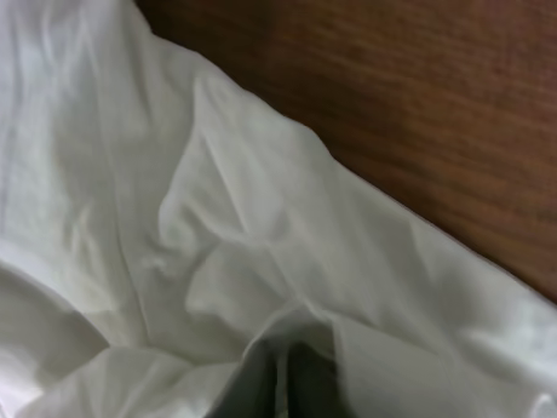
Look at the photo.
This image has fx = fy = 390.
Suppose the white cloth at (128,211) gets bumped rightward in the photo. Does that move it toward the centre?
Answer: Yes.
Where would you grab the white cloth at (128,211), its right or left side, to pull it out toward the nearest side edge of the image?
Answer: Left.
